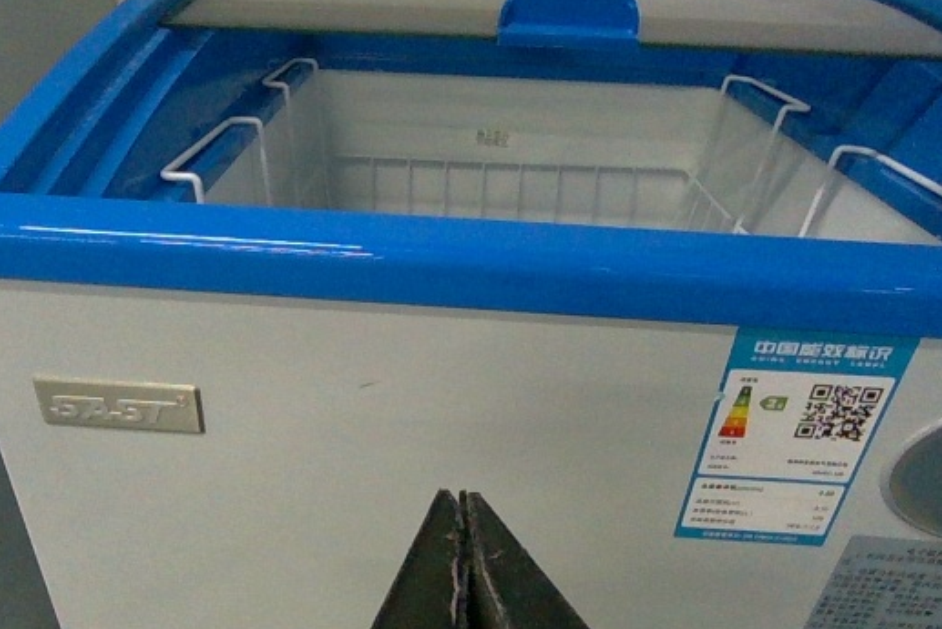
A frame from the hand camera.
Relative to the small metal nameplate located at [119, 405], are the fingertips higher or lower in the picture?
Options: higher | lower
lower
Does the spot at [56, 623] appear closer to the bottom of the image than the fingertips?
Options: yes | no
yes
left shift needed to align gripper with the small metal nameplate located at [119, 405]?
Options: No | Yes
Yes
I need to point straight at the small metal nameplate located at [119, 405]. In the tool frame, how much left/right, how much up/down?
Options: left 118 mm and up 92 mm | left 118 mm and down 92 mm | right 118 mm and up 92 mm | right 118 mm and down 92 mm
left 118 mm and down 92 mm
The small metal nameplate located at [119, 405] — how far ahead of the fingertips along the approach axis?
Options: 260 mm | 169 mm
169 mm
